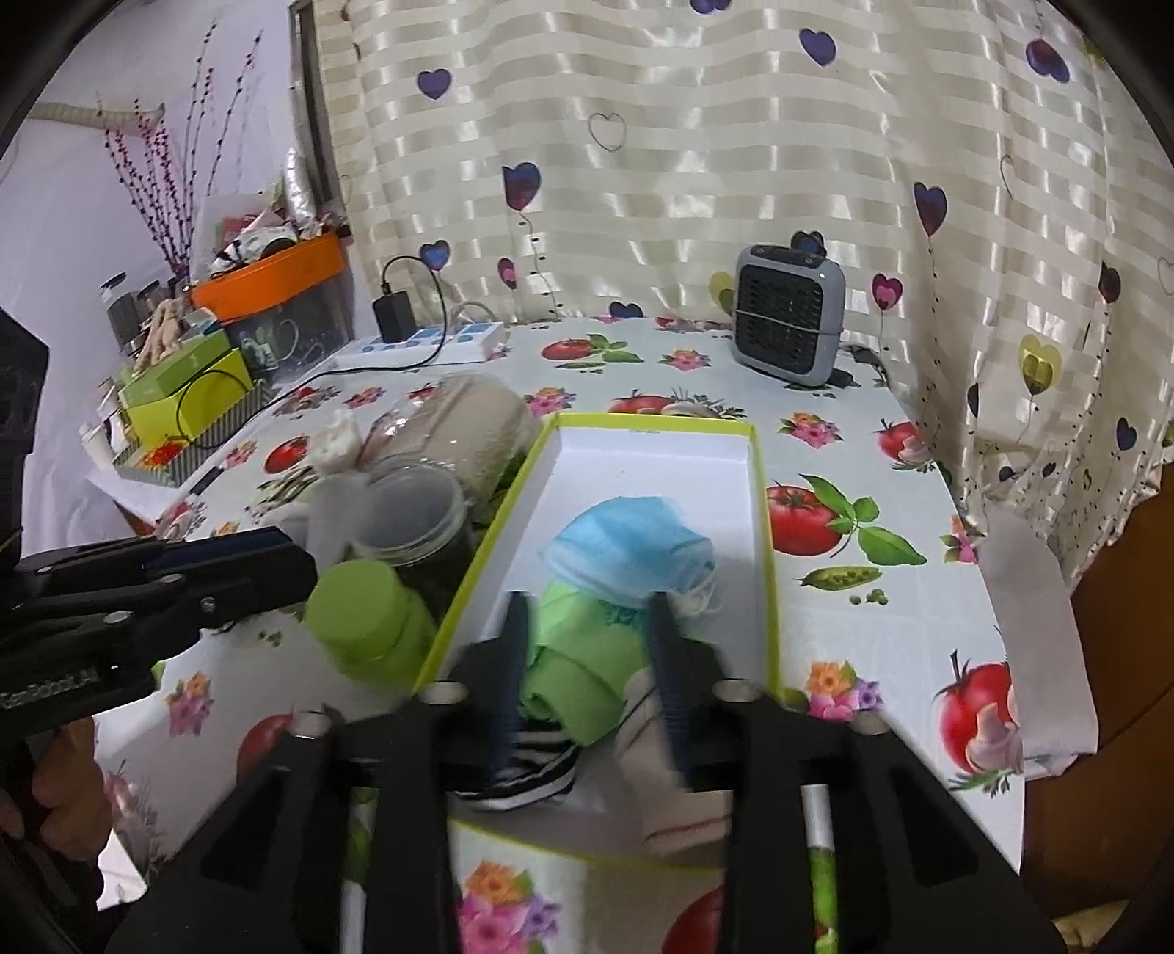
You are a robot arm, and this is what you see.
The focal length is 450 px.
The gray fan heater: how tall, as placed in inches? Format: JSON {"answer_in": 5}
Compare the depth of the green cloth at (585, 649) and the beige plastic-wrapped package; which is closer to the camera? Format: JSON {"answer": "green cloth"}
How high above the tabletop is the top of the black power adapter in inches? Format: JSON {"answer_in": 4}
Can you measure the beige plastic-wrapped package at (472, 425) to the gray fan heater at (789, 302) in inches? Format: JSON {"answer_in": 12}
